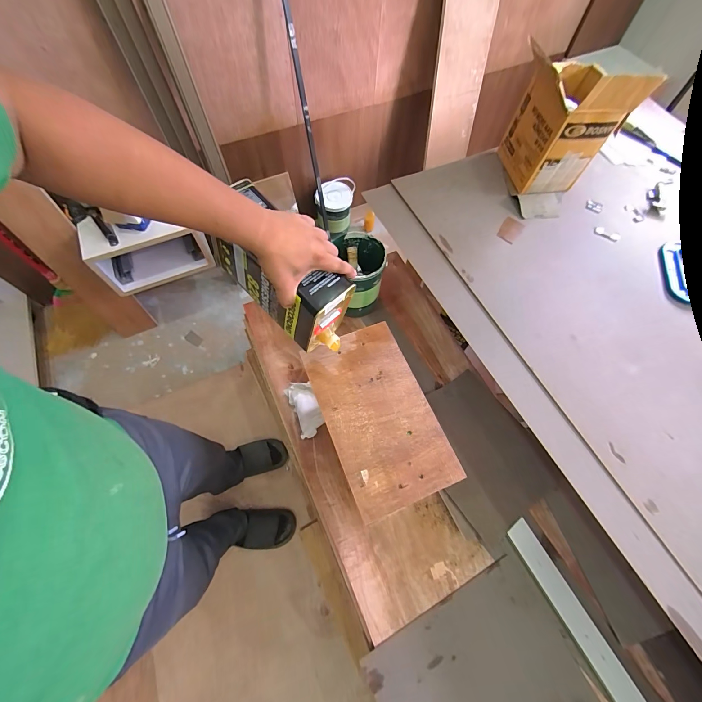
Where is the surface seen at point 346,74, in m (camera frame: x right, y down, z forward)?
(-0.016, -1.037, 1.230)

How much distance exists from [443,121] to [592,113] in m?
0.780

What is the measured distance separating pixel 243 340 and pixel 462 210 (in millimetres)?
989

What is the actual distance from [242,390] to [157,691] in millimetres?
868

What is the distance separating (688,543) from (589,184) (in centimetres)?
94.9

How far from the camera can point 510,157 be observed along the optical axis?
96.1 centimetres

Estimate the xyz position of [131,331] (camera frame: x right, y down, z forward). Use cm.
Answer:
(-95.1, -8.3, 142.0)

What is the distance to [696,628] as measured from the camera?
56.2cm

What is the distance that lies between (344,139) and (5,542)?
1.714m

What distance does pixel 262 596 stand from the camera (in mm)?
1034

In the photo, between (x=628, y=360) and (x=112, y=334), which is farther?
(x=112, y=334)

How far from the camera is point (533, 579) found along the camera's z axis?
0.784m

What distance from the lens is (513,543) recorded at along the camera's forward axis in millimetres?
812

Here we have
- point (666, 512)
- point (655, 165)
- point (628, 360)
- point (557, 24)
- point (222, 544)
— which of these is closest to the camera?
point (666, 512)

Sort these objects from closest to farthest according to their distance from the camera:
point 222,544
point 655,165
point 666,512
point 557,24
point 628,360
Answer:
point 666,512, point 628,360, point 222,544, point 655,165, point 557,24

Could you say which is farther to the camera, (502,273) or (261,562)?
(261,562)

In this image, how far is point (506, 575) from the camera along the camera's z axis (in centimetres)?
78.9

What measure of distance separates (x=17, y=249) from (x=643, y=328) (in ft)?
6.494

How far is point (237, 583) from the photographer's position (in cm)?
103.3

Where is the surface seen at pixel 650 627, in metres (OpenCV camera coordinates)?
(0.671, 0.620, 0.734)

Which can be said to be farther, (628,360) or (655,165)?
(655,165)

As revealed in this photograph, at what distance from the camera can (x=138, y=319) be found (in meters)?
1.412

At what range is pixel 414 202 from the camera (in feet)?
3.081
